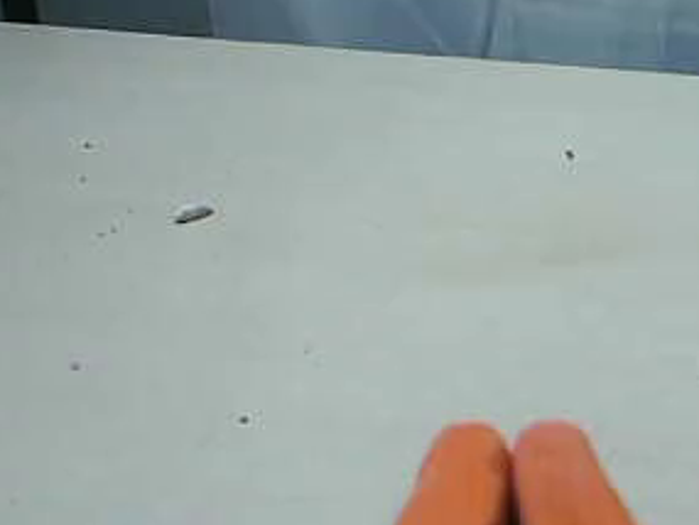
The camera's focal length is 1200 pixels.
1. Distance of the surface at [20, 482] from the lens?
Close to 40.8 cm.
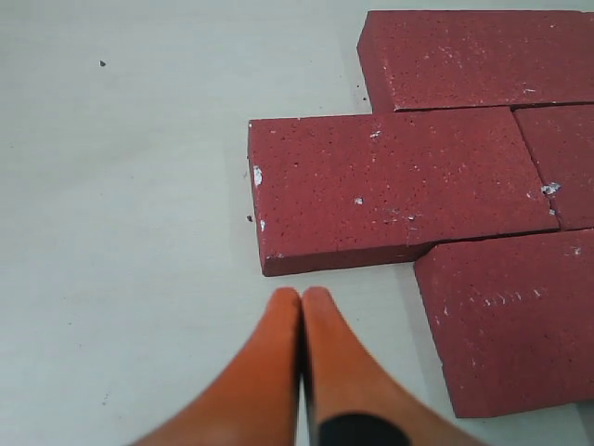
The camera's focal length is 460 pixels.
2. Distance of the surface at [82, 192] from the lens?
Close to 37.7 cm.
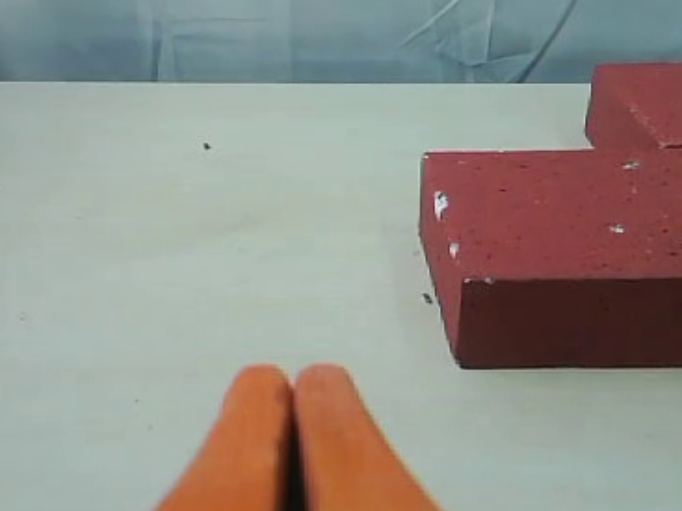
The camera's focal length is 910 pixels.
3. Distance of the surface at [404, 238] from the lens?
Close to 51.0 cm.
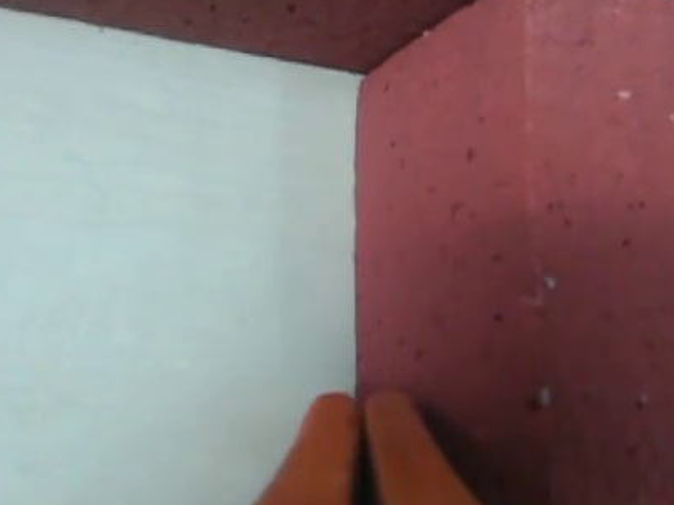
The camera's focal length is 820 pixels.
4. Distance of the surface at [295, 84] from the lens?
Close to 14.4 cm.
